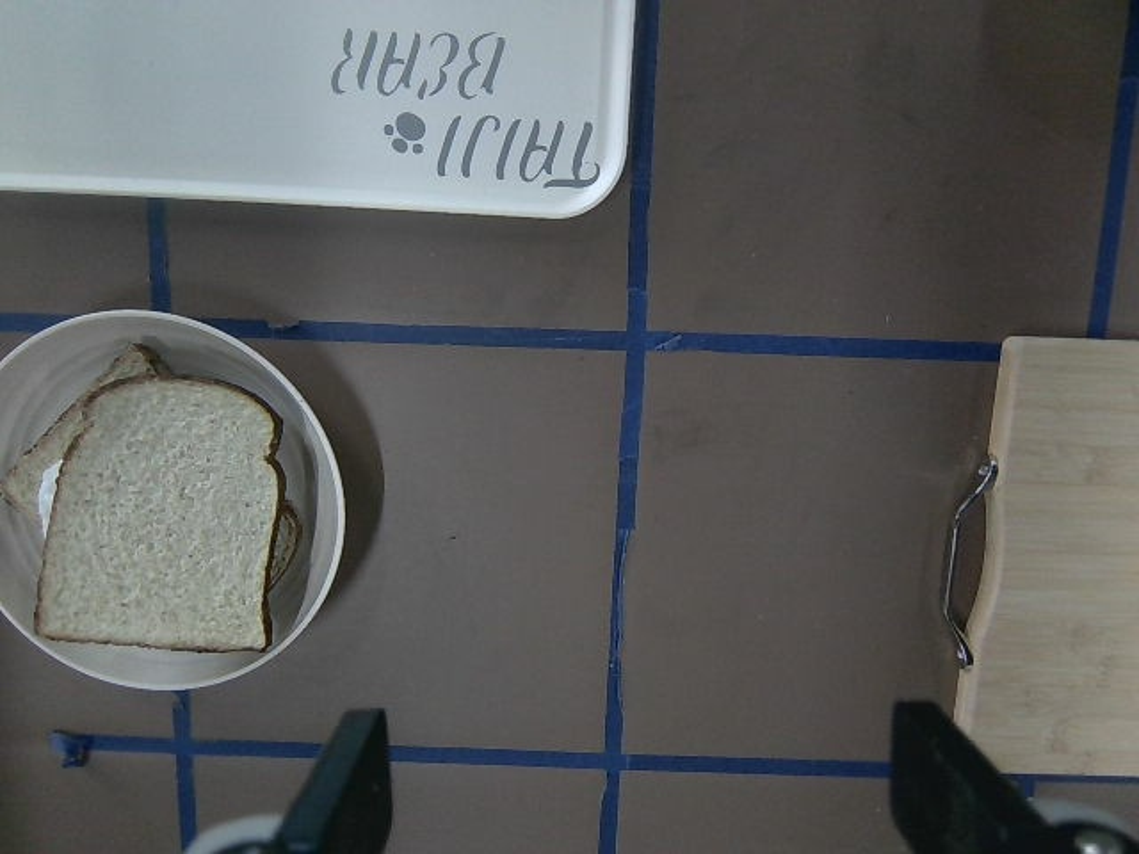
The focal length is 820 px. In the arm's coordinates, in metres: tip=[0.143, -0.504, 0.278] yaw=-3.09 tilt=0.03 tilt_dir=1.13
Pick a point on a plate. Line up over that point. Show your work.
Plate: at (61, 360)
Spot straight below the gripper: (605, 473)
Offset right in the picture ≈ -0.274 m
Offset up in the picture ≈ 0.066 m
Picture right, in the arm's axes = (cos(yaw), sin(yaw)) = (cos(-3.09), sin(-3.09)) = (-0.999, -0.052)
Picture up, in the arm's axes = (-sin(yaw), cos(yaw)) = (0.052, -0.999)
Move = offset right × picture right + offset up × picture up = -0.274 × (-0.999, -0.052) + 0.066 × (0.052, -0.999) = (0.277, -0.052) m
Goal = tip + move = (0.143, -0.504) + (0.277, -0.052) = (0.420, -0.556) m
Distance to move = √(0.277² + (-0.052)²) = 0.282 m
Lined up before the move (within 0.02 m)? 0.282 ≥ 0.02, so no
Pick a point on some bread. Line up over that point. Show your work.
Bread: at (171, 481)
Spot straight below the gripper: (605, 473)
Offset right in the picture ≈ -0.212 m
Offset up in the picture ≈ 0.007 m
Picture right, in the arm's axes = (cos(yaw), sin(yaw)) = (cos(-3.09), sin(-3.09)) = (-0.999, -0.052)
Picture up, in the arm's axes = (-sin(yaw), cos(yaw)) = (0.052, -0.999)
Move = offset right × picture right + offset up × picture up = -0.212 × (-0.999, -0.052) + 0.007 × (0.052, -0.999) = (0.212, 0.004) m
Goal = tip + move = (0.143, -0.504) + (0.212, 0.004) = (0.355, -0.500) m
Distance to move = √(0.212² + 0.004²) = 0.212 m
Lined up before the move (within 0.02 m)? 0.212 ≥ 0.02, so no
